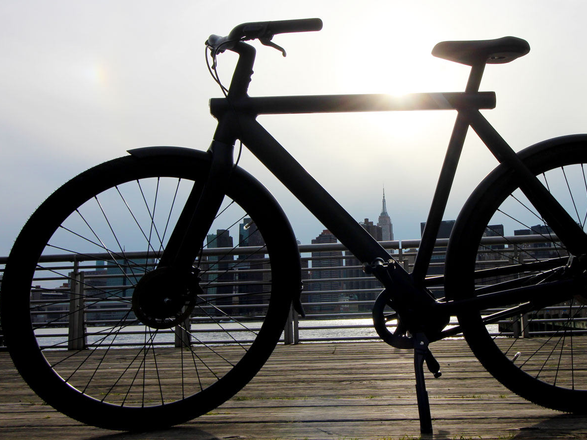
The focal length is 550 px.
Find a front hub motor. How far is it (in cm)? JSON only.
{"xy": [165, 298], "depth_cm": 130.6}
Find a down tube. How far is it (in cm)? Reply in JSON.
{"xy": [309, 191], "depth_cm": 139.1}
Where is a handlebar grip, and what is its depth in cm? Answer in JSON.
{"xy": [295, 26], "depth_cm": 139.0}
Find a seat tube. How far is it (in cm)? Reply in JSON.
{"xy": [445, 183], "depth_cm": 140.6}
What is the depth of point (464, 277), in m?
1.355
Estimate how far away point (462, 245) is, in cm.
134.8
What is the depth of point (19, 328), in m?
1.277
